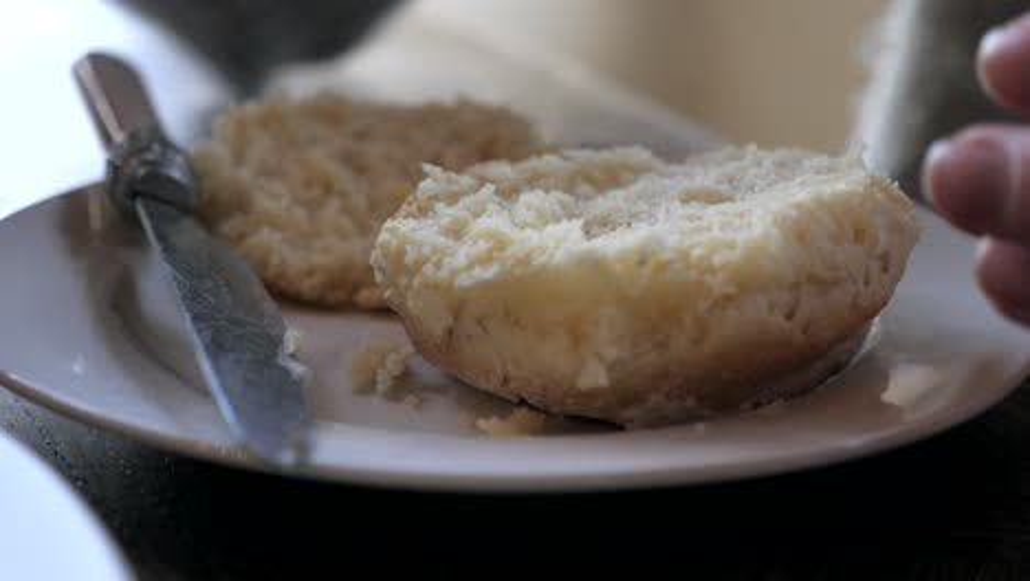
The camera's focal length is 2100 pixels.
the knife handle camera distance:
15 in.
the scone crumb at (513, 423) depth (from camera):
12 in.
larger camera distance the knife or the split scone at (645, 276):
The knife.
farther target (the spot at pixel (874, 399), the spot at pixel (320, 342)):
The spot at pixel (320, 342).
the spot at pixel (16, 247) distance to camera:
13 in.
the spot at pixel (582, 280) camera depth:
11 in.
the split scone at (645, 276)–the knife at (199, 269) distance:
3 in.
